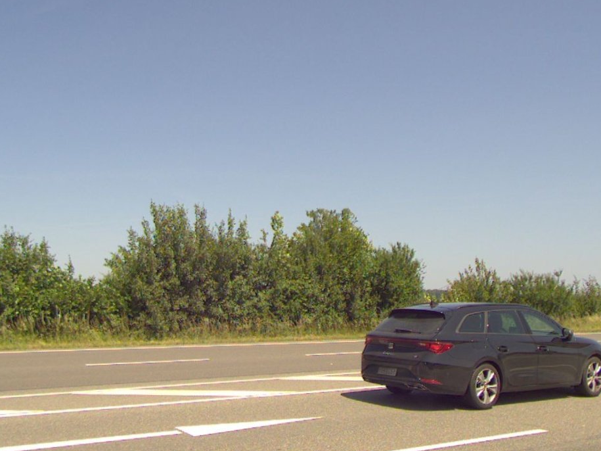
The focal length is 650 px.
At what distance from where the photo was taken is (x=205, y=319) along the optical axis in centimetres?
2351

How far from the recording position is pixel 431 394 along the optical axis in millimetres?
8513

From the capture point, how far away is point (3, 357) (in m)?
12.9

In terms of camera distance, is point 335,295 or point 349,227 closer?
point 335,295

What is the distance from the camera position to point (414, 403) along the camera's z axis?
8893mm

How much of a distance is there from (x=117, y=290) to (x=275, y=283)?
6.23m

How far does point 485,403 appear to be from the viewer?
906cm

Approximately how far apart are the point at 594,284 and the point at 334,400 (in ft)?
120

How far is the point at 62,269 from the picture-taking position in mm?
21785

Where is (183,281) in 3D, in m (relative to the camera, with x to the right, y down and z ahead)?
(-4.23, 1.92, 23.00)

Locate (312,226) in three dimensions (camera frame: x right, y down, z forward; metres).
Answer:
(0.50, 0.06, 28.01)

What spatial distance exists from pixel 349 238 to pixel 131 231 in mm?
9346

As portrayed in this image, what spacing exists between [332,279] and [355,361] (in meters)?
18.7

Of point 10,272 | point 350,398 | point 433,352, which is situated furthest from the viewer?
point 10,272

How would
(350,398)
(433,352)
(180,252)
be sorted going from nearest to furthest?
(433,352) → (350,398) → (180,252)

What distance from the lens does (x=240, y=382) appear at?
410 inches

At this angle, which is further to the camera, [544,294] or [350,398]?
[544,294]

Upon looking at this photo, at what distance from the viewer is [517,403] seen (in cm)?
928

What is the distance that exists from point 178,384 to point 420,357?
398 cm

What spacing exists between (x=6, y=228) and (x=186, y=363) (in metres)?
11.8

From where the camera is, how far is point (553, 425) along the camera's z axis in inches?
302

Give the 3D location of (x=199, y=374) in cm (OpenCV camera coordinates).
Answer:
(-183, 257, 1136)

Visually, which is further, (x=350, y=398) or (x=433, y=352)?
(x=350, y=398)
